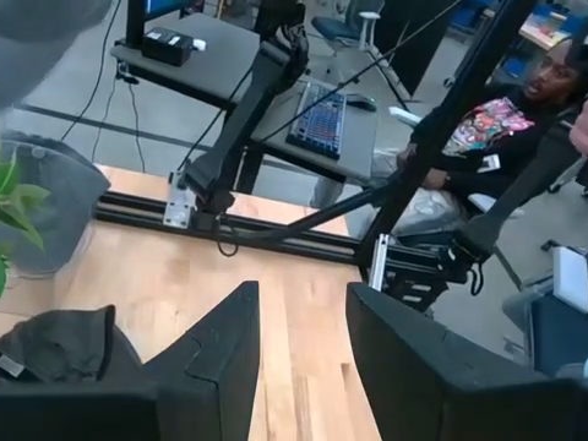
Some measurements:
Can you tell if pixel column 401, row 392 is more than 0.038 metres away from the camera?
Yes
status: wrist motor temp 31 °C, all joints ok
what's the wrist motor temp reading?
The wrist motor is at 31 °C.
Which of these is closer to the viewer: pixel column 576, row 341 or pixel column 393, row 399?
Pixel column 393, row 399
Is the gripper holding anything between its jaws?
No, the jaws are empty.
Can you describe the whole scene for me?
A dark two-jaw gripper points down at a light wood tabletop, with dark fabric at the lower left and green leaves at the left edge. Black rails and robot arm parts run along the far side of the table. Behind them are a grey desk with a keyboard and mouse, and a seated person in a dark top with a colourful print.
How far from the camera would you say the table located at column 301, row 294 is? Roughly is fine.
0.79 metres
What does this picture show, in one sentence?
It's a gripper's view of a wooden worktable with robot arm hardware mounted along it, in a workspace with desks and a seated person behind.
